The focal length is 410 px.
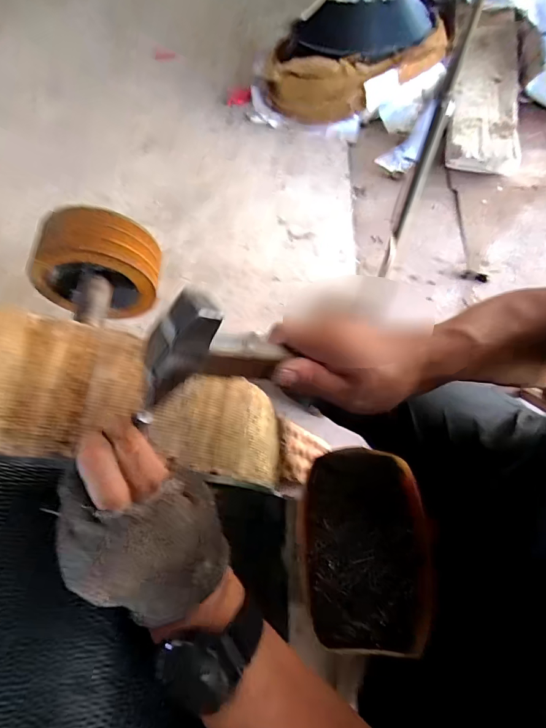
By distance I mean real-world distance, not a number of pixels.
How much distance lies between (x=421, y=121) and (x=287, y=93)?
44.5 centimetres

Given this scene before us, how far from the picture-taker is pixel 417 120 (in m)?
1.33

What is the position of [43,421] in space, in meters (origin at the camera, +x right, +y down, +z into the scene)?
(-0.168, 0.042, 0.294)

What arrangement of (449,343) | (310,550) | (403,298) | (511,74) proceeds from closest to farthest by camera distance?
(449,343), (310,550), (403,298), (511,74)

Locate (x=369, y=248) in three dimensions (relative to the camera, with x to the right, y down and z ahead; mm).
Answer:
(274, -329, 1154)

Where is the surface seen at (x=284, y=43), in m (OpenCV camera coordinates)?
(0.037, -1.043, 1.318)

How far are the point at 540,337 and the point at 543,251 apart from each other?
92.3 cm

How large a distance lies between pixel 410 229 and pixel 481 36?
70.9 cm

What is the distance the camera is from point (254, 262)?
48.04 inches

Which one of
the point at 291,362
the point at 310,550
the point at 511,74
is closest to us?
the point at 291,362

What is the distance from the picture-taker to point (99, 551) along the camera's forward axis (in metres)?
0.21

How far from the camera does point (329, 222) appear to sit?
1224 millimetres

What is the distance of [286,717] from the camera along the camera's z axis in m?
0.24

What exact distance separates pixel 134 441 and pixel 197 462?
0.409 feet

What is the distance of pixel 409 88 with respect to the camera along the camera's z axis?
1275mm

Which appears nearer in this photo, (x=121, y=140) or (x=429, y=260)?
(x=429, y=260)

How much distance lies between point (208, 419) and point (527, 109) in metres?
1.55

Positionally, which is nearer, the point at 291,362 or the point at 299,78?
the point at 291,362

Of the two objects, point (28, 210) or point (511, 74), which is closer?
point (511, 74)

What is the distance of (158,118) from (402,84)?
0.86 metres

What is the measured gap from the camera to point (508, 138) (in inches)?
46.59

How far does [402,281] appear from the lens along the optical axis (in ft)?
3.64

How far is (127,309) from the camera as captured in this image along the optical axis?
2.398 ft
